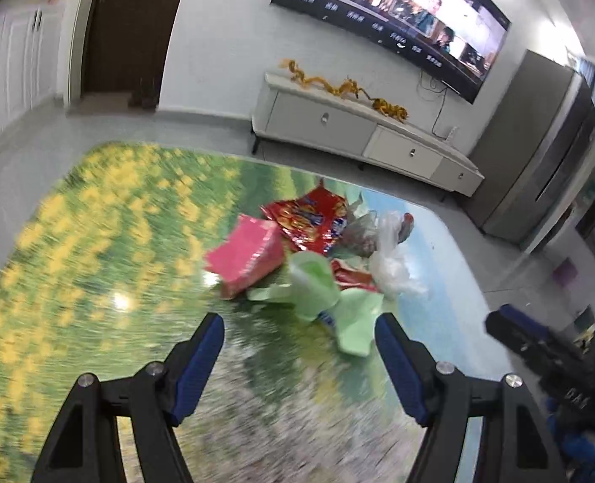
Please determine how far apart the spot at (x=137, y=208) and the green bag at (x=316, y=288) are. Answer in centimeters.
About 19.1 centimetres
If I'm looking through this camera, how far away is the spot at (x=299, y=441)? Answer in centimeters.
About 13.0 centimetres
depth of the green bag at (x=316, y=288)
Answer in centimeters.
About 15.8 centimetres
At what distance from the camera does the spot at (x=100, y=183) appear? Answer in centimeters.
About 22.5 centimetres
